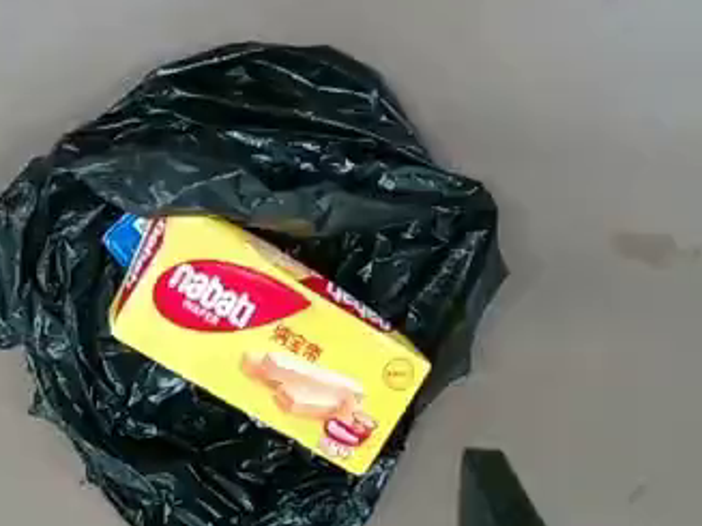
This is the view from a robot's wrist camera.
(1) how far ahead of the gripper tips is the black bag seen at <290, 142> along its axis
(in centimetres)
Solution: 42.2
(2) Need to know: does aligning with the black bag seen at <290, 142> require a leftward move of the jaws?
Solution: no
